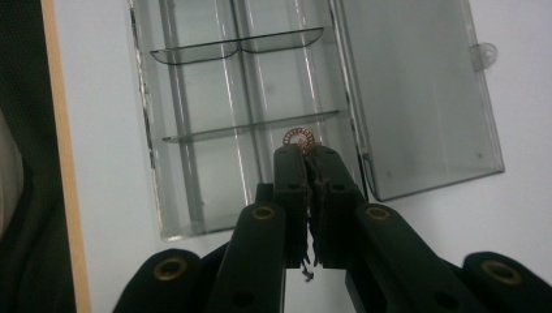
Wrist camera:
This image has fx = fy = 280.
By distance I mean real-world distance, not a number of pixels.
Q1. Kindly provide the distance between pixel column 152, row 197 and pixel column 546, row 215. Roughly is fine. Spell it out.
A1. Twelve inches

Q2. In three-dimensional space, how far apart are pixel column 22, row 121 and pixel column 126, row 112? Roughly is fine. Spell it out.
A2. Four inches

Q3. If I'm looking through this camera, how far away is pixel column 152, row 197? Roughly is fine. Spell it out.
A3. Eight inches

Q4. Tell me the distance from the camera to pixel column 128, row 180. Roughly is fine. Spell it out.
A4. Eight inches

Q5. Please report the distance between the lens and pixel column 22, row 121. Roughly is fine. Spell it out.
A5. Nine inches

